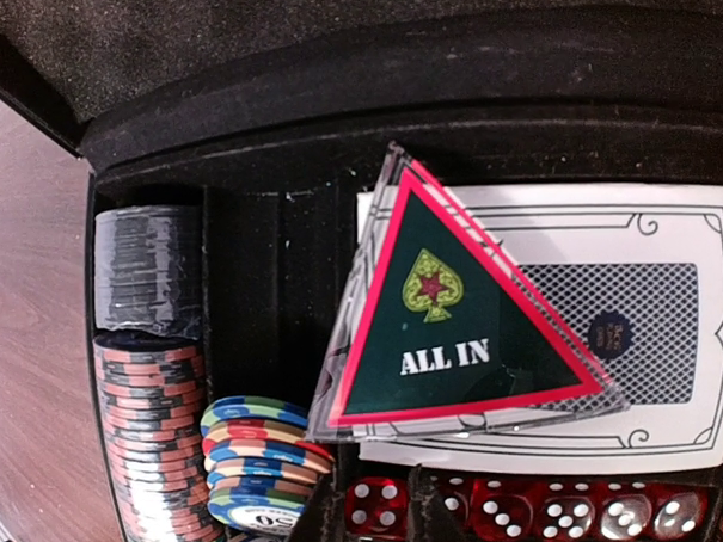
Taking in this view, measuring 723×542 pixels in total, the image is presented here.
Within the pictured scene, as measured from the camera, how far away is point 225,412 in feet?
0.317

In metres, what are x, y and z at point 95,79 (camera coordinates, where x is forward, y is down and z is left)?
(0.095, -0.058, 0.081)

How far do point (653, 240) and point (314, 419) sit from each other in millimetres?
83

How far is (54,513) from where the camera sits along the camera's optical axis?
0.208 meters

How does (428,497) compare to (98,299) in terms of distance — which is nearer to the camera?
(428,497)

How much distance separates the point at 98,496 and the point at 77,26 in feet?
0.772

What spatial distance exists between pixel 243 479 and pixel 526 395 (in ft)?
0.245

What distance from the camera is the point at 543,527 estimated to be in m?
0.082

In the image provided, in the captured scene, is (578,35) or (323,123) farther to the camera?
(323,123)

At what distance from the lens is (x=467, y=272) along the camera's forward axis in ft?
0.256

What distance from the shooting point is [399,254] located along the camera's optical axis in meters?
0.084

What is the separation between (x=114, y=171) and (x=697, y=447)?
169mm

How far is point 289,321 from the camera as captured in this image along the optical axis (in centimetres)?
12.2

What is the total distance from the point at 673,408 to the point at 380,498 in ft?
0.235

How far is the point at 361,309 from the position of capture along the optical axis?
87 mm

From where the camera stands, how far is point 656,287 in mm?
66

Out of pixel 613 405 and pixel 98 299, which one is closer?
pixel 613 405

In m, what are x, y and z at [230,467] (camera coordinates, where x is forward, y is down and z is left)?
(0.095, 0.052, 0.035)

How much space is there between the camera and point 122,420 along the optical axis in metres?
0.098

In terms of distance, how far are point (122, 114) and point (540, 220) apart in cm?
11.8

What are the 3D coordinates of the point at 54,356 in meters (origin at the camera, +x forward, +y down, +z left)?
(0.188, 0.050, 0.181)
